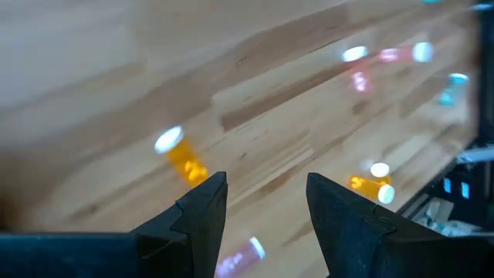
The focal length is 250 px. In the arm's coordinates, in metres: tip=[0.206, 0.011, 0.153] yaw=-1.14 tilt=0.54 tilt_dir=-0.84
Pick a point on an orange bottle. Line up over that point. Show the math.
Orange bottle: pixel (172, 145)
Spot straight below the gripper: (173, 131)
Error right in the picture ≈ -0.003 m
Error up in the picture ≈ -0.014 m
Picture right, in the arm's axes = (cos(yaw), sin(yaw)) = (cos(-1.14), sin(-1.14)) = (0.418, -0.909)
Picture up, in the arm's axes = (-sin(yaw), cos(yaw)) = (0.909, 0.418)
Move = error right * picture right + error up * picture up = -0.003 * (0.418, -0.909) + (-0.014) * (0.909, 0.418) = (-0.014, -0.003) m
New position = tip + move = (0.206, 0.011) + (-0.014, -0.003) = (0.192, 0.008) m
Length of the move = sqrt((-0.014)^2 + (-0.003)^2) = 0.014 m
Lined up before the move (within 0.02 m)? 0.014 < 0.02, so yes
